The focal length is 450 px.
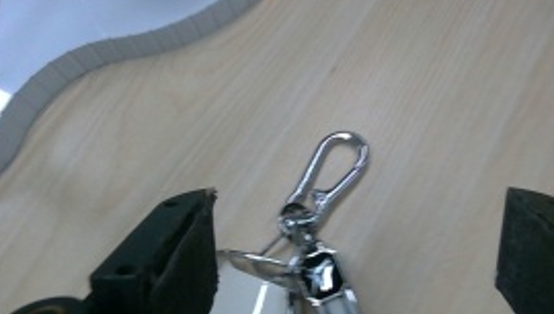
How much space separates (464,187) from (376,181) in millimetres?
36

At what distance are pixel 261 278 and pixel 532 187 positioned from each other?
114 millimetres

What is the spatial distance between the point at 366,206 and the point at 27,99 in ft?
0.555

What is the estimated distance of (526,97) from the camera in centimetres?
18.9

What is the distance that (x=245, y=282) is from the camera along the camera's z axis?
16.4 centimetres

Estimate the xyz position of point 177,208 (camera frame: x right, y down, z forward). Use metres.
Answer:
(-0.020, 0.011, 0.093)

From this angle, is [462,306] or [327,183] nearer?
[462,306]

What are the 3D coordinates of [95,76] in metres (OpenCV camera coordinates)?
(-0.091, -0.040, 0.239)

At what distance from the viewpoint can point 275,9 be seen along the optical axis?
23.8cm

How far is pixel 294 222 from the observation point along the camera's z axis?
18.0cm

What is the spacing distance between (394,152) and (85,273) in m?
0.140

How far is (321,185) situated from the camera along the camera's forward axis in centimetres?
18.9

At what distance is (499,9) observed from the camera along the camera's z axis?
8.40 inches

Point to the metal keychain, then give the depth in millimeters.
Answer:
(321, 247), 173 millimeters

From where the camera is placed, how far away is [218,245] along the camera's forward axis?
0.186m

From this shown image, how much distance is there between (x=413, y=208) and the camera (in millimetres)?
176

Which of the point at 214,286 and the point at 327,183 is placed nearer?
the point at 214,286

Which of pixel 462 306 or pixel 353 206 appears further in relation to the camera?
pixel 353 206
